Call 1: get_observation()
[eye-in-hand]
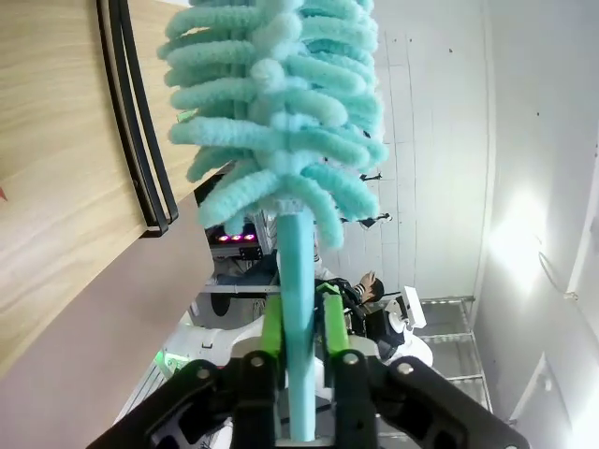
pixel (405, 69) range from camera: 2768 millimeters
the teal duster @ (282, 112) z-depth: 92 millimeters
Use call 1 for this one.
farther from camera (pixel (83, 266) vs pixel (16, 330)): pixel (83, 266)
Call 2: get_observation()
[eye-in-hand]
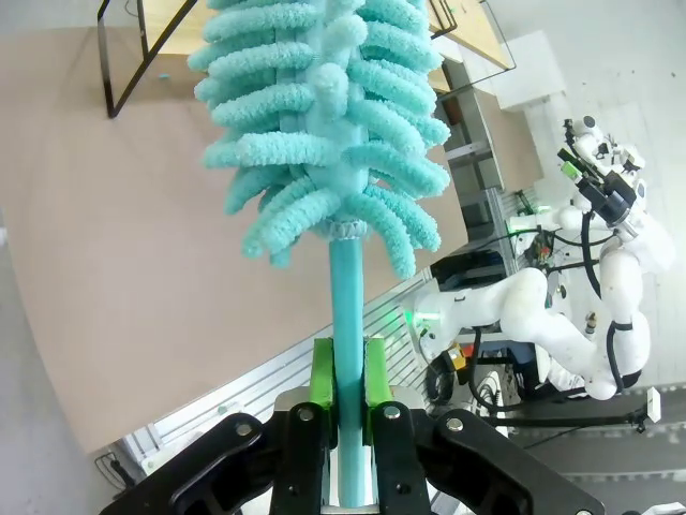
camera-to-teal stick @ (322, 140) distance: 94 millimeters
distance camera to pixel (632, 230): 618 millimeters
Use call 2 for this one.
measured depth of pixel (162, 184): 524 millimeters
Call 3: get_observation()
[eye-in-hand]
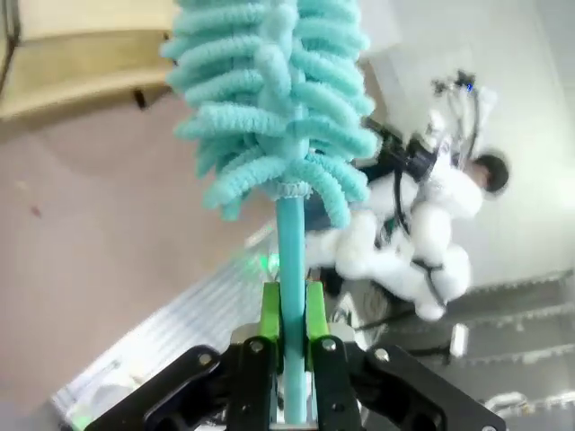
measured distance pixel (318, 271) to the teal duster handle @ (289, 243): 1187 millimeters
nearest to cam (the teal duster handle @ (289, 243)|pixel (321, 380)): pixel (321, 380)
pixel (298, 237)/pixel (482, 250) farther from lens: pixel (482, 250)
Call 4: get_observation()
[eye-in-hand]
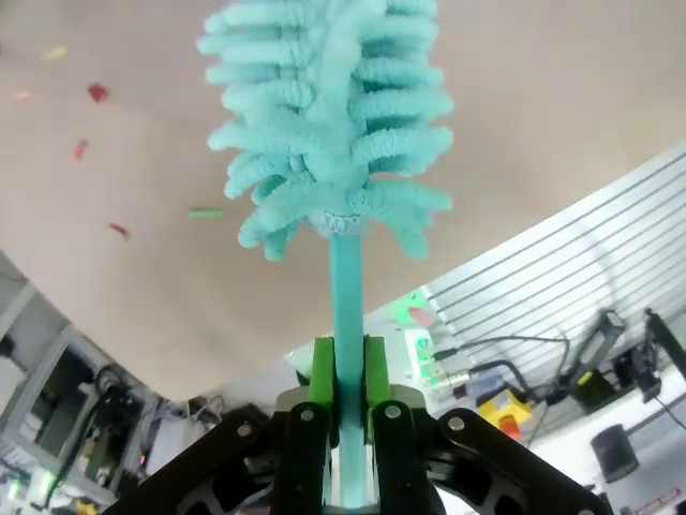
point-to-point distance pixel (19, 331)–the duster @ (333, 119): 2519 millimeters
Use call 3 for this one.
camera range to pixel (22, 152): 458 millimeters
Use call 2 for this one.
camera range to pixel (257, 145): 88 millimeters
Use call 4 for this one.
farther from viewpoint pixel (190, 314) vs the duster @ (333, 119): pixel (190, 314)
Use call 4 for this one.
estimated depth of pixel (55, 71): 222 millimeters
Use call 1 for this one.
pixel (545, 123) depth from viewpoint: 1935 millimeters
